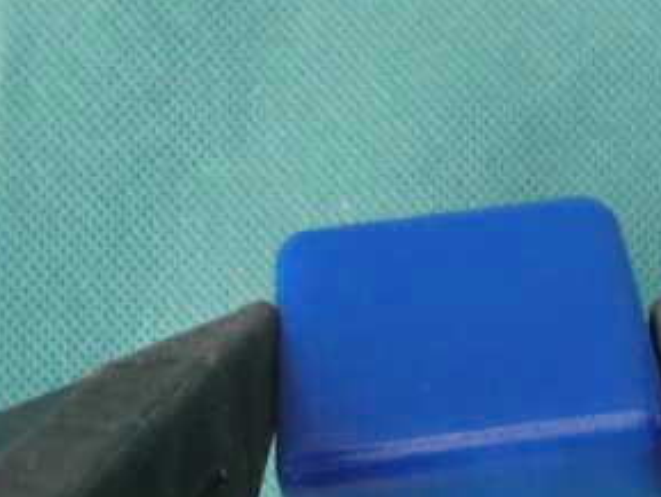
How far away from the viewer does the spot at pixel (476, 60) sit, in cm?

22.7

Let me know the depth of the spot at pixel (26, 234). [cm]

22.4

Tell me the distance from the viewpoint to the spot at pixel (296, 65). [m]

0.228

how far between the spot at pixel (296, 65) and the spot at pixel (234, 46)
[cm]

1.0

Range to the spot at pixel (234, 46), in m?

0.229

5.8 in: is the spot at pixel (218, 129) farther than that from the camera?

Yes

